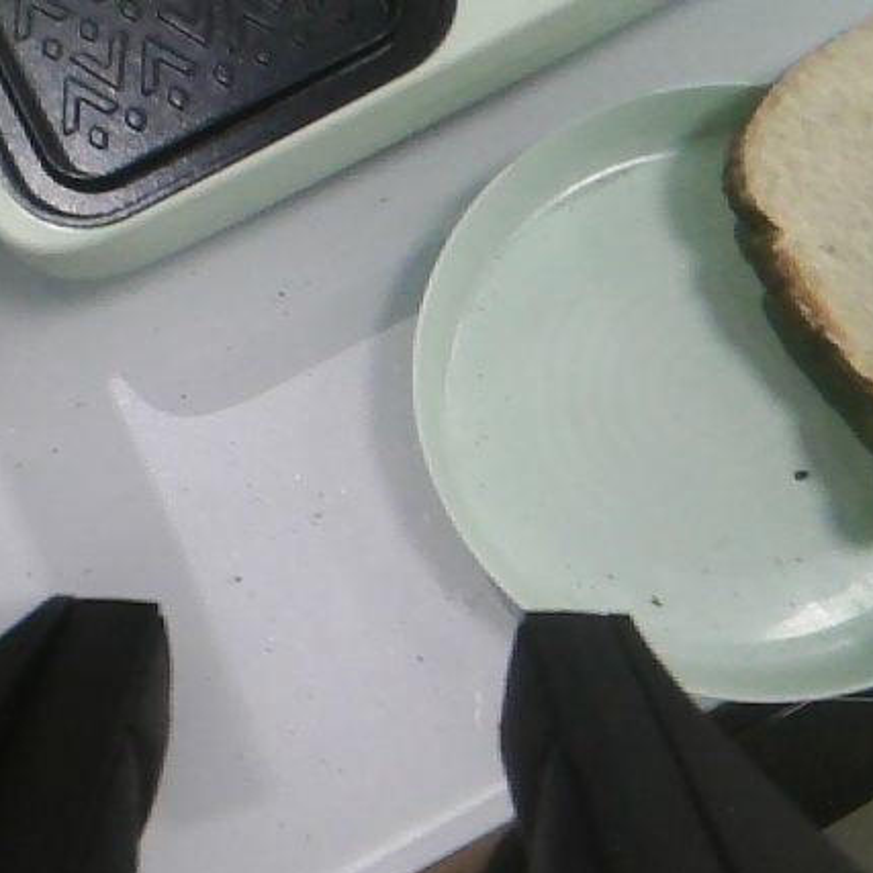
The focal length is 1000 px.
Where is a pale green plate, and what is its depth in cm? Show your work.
Pixel: (634, 454)
Edges: (524, 153), (814, 696)
Size in pixels = √((814 - 524)² + (696 - 153)²) = 616 px
Actual size ≈ 17.5 cm
Distance from the camera = focal length · actual size / size in pixels = 1000 · 17.5 / 616 = 28.4 cm
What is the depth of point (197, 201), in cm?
27.8
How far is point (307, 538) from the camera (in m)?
0.305
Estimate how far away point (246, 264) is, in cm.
32.9
